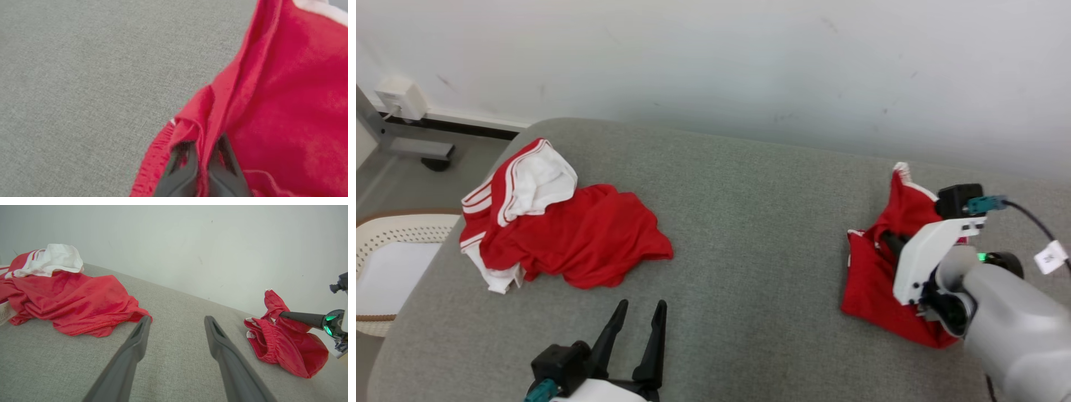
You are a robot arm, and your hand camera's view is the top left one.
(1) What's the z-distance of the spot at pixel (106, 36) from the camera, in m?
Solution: ~0.268 metres
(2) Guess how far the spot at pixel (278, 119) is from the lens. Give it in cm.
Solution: ~13.9 centimetres
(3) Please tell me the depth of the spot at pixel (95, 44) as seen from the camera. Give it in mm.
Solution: ~267 millimetres
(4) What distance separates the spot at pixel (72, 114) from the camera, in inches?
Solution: ~8.9 inches
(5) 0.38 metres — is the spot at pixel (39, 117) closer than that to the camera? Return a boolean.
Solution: true
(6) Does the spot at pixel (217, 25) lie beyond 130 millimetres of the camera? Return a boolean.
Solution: true
